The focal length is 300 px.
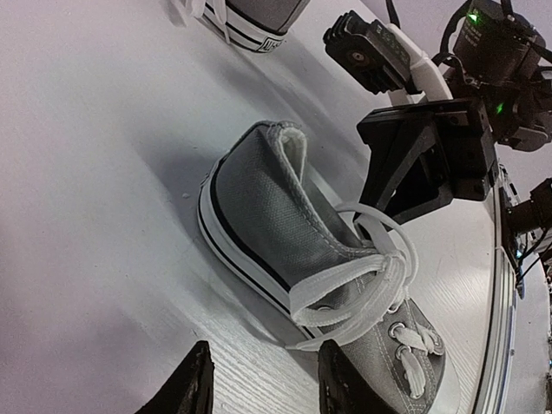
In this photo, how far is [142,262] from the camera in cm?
13.2

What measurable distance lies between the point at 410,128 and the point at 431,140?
1.6 centimetres

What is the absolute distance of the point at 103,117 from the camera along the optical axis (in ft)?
0.47

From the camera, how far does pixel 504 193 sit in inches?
20.80

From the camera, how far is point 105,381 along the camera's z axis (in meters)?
0.10

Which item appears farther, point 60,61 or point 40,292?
point 60,61

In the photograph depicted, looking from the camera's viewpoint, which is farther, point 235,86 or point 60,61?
point 235,86

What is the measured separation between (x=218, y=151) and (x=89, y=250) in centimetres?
9.7

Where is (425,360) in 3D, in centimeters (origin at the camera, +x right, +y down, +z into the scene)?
(9.1, 9.4, 14.8)

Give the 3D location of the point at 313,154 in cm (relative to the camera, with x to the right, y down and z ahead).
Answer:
(3.0, -4.1, 22.8)

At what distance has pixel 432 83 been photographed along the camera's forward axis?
6.55 inches

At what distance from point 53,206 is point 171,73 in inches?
4.67

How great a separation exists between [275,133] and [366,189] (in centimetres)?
8.9

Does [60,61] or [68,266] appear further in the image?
[60,61]

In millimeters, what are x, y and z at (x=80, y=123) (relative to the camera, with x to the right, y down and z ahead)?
(-109, -46, 135)

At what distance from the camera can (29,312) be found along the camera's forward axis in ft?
0.30

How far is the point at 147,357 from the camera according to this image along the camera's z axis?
0.383ft

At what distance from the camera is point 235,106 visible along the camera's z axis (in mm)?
202

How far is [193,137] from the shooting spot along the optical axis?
0.17 meters

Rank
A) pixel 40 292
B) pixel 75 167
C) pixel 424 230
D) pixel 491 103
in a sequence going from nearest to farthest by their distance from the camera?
pixel 40 292 < pixel 75 167 < pixel 491 103 < pixel 424 230

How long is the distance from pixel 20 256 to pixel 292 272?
12.8 centimetres

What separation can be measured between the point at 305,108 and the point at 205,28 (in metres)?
0.11

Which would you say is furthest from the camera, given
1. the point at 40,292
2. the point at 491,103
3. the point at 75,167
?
the point at 491,103
